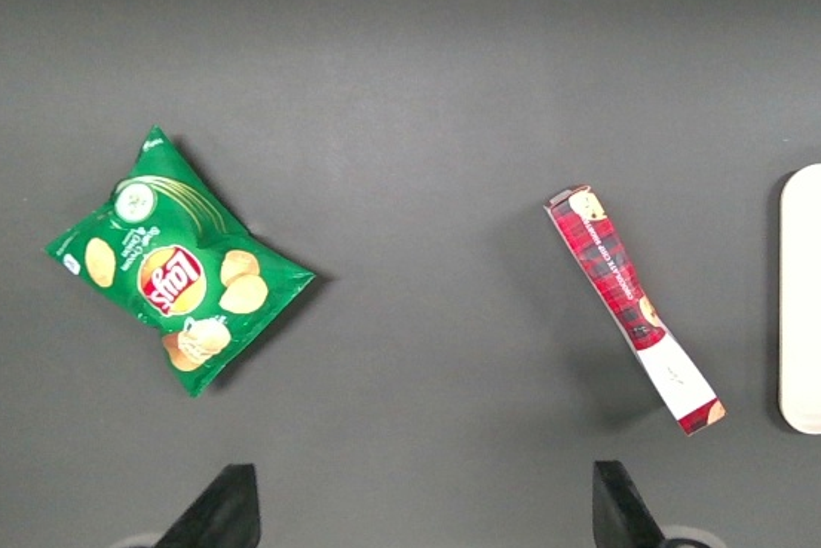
Is the green crinkled crisp bag at column 174, row 260 leftwards compared to the claw?
(A) Yes (B) No
(A)
Forward gap along the tool axis between gripper tips and the green crinkled crisp bag at column 174, row 260?
(A) 0.353 metres (B) 0.653 metres
(A)
